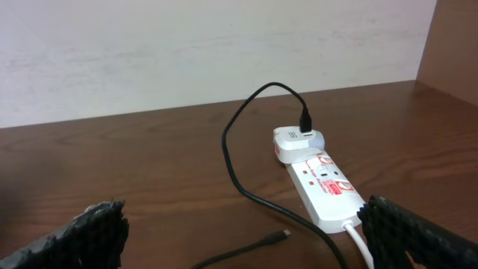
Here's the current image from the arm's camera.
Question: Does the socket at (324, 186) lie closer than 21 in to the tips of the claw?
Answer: Yes.

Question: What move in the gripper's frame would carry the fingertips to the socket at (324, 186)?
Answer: 4.3 in to the right / 4.6 in down / 7.0 in forward.

